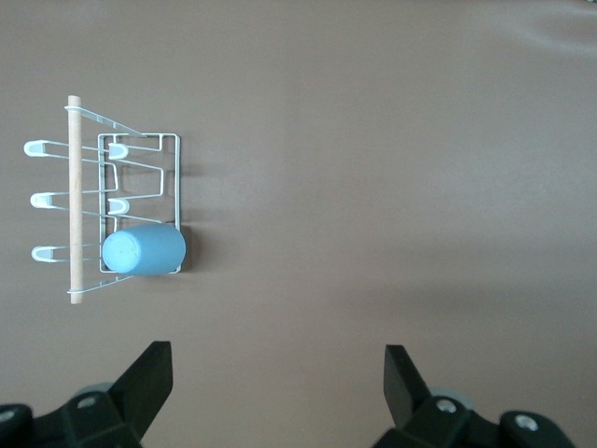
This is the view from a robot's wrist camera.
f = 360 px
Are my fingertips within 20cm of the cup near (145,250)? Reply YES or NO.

NO

